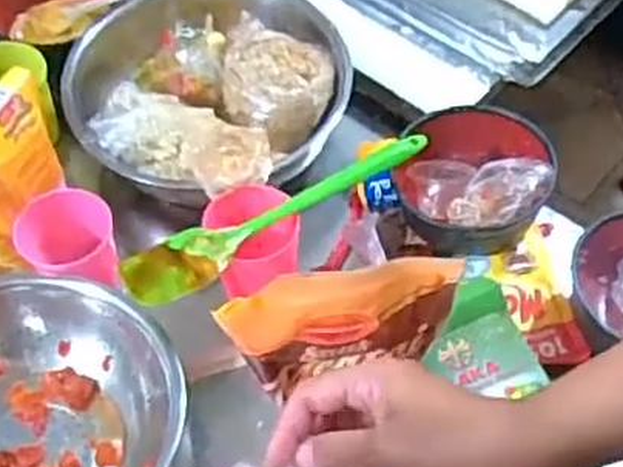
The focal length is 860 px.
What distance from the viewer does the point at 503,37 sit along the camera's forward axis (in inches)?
33.54

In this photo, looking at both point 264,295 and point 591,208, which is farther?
point 591,208

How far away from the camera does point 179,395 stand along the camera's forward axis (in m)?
0.674

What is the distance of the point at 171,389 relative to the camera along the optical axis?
2.211ft

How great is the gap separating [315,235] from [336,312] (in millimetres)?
348

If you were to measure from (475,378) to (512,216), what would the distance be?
0.487 ft

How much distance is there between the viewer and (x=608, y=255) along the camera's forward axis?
0.741 metres

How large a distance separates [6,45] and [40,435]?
355mm

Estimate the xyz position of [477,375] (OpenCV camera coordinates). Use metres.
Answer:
(0.131, 0.112, 0.664)

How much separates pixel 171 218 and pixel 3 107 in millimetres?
198

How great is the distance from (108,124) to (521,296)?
38.9cm

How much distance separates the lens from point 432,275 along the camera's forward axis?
0.490m

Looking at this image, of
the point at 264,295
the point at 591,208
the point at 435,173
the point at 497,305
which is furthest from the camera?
the point at 591,208

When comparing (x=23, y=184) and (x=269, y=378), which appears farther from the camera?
(x=23, y=184)

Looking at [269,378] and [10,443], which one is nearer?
[269,378]

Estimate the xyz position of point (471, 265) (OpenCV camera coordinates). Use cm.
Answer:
(14.4, 3.0, 76.7)

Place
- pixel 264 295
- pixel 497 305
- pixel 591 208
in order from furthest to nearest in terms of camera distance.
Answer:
pixel 591 208 → pixel 497 305 → pixel 264 295

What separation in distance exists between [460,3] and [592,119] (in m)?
0.997

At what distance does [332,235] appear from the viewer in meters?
0.829

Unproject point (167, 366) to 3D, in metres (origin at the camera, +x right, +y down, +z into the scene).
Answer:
(-0.112, 0.105, 0.674)

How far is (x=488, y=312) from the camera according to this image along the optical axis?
0.688 m

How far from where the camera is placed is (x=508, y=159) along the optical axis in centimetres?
77.8

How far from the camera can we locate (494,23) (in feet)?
2.802
